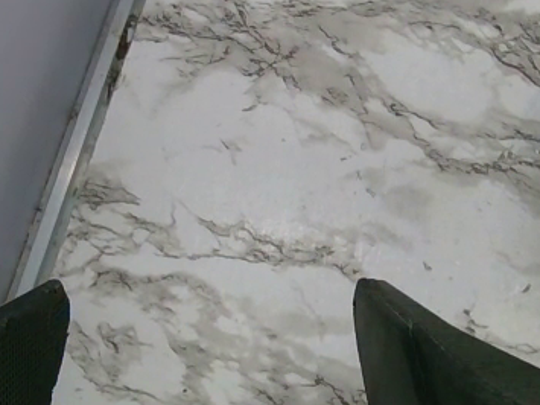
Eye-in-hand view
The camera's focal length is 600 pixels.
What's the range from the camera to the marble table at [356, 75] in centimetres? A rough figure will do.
~37 cm
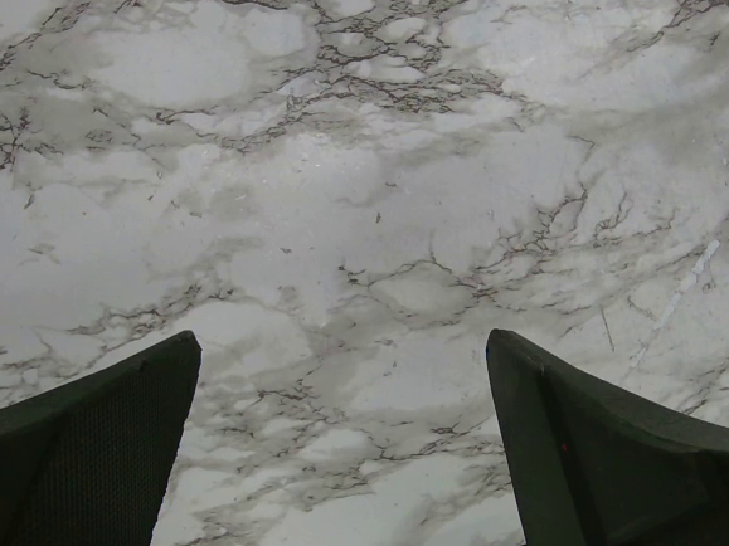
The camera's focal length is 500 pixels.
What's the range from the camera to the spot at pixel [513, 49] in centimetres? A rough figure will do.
~26 cm
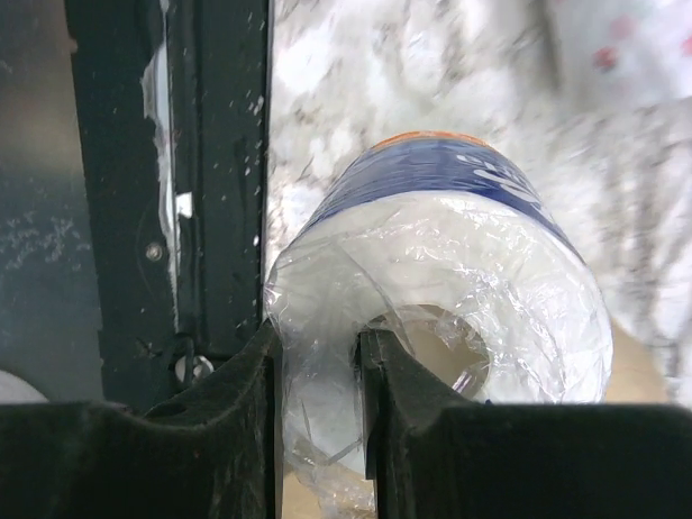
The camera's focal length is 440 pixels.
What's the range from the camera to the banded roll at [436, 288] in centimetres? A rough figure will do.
~13 cm
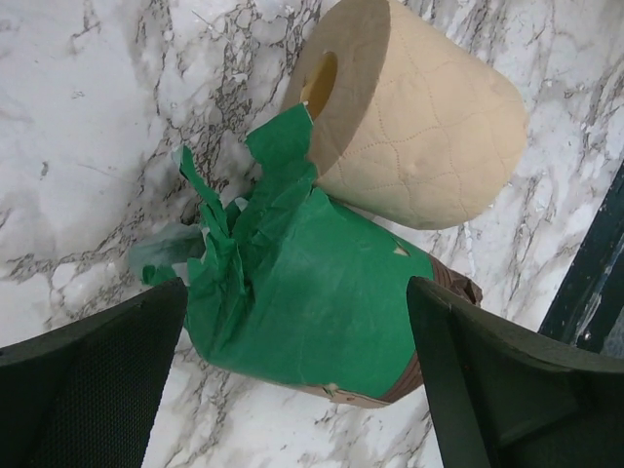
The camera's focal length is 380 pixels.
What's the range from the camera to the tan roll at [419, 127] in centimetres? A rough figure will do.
~18 cm
